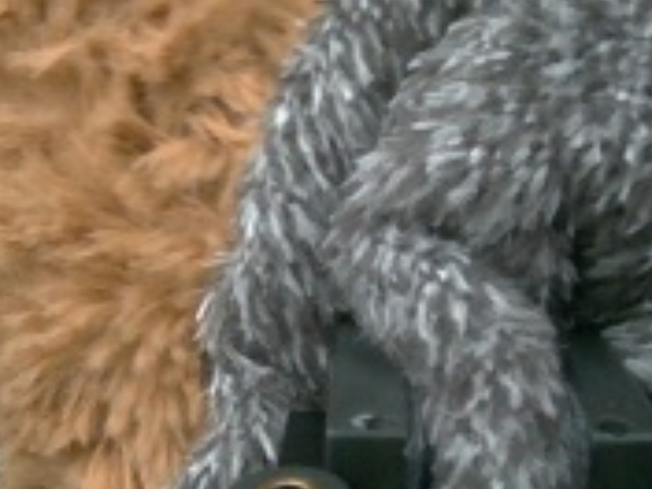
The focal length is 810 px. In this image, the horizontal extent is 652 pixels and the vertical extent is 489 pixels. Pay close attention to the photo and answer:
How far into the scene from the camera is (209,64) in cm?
12.7

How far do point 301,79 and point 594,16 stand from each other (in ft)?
0.112

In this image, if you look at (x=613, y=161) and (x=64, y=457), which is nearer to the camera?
(x=613, y=161)

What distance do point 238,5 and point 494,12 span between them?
4.8cm

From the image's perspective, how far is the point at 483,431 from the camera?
2.82 inches

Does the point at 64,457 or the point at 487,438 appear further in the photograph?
the point at 64,457

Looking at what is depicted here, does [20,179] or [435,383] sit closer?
[435,383]

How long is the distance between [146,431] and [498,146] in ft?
0.268

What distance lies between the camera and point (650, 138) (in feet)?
0.279

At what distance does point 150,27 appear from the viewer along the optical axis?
0.130m

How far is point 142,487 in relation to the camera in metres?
0.136

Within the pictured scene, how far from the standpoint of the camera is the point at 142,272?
13.2 cm

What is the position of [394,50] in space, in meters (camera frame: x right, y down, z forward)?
(0.008, -0.023, 0.095)

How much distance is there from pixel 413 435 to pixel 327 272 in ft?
0.075

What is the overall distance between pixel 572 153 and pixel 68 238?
86 mm

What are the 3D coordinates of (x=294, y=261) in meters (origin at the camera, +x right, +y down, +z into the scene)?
(-0.003, 0.002, 0.093)

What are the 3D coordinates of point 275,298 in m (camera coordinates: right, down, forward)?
(-0.006, 0.006, 0.093)

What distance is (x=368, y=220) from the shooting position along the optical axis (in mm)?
88

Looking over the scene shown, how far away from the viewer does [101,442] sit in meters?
0.142

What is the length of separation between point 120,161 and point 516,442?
85 millimetres

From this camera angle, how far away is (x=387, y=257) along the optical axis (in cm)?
8.4
